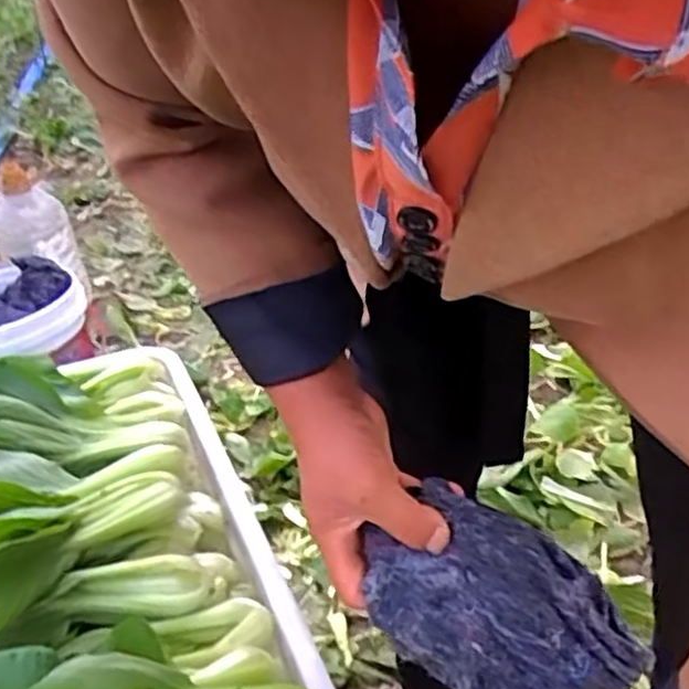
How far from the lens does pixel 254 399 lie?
1351 millimetres

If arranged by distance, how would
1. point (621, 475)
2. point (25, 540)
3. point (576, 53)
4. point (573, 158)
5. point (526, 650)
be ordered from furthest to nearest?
point (621, 475), point (25, 540), point (526, 650), point (573, 158), point (576, 53)

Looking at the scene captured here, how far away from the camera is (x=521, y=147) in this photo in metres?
0.24

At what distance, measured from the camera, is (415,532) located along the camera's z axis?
1.329 ft

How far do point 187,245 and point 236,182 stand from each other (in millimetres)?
46

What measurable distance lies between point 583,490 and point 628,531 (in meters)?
0.09

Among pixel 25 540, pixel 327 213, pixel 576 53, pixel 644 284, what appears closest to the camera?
pixel 576 53

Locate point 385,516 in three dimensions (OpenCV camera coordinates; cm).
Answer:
(2.1, 8.8, 40.2)

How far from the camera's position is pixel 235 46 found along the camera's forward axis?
0.848 feet

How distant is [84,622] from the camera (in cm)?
50.6

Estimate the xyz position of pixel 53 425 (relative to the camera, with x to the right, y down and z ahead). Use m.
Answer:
(-0.241, 0.067, 0.665)

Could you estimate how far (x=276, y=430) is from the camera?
1266mm

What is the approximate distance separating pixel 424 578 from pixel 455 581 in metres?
0.02

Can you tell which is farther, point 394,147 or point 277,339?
point 277,339

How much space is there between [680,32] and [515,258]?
12.2 centimetres

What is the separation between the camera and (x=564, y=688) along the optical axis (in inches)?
15.21

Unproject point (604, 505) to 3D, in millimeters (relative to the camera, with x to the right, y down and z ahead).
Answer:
(354, 219, 1060)

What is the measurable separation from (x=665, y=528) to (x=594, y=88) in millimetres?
480

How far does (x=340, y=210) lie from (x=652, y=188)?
0.12 m

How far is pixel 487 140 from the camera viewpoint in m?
0.25

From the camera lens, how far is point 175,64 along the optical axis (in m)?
0.30

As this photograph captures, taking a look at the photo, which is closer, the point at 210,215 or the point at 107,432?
the point at 210,215

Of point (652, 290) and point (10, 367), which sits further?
point (10, 367)
